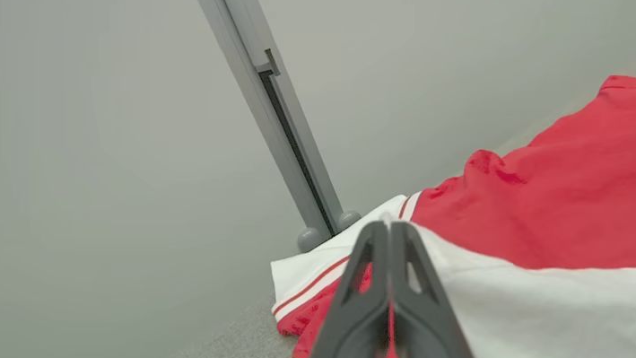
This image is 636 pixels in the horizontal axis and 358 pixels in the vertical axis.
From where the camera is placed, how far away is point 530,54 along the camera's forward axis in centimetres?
74.3

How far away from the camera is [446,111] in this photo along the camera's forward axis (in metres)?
0.704

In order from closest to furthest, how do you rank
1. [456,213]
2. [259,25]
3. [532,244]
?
[532,244] → [456,213] → [259,25]

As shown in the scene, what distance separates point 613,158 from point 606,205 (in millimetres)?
49

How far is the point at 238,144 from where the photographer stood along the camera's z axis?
606mm

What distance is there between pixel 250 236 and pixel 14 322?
28.3cm

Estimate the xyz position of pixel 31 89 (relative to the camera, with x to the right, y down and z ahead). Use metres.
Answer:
(-0.297, -0.093, 0.511)

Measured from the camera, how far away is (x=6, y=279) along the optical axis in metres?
0.535

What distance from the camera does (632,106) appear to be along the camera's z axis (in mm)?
341

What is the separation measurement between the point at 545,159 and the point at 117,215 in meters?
0.489

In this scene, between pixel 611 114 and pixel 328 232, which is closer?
pixel 611 114

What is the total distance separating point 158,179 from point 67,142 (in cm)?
10.0

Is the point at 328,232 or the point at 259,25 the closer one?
the point at 259,25

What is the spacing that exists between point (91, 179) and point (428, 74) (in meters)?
0.478

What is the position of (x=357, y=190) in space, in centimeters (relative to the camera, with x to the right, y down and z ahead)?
(6.1, 1.9, 67.4)

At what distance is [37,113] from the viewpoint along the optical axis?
0.517 meters

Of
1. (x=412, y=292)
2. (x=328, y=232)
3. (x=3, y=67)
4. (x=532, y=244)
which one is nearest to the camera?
(x=412, y=292)

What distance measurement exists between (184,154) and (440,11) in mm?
427

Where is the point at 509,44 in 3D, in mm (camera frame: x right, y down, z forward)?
(329, -235, 723)

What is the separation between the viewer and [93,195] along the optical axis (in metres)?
0.554

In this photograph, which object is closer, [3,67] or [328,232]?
[3,67]

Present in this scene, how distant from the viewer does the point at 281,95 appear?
60.7cm

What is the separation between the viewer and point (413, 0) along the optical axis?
64.1 centimetres
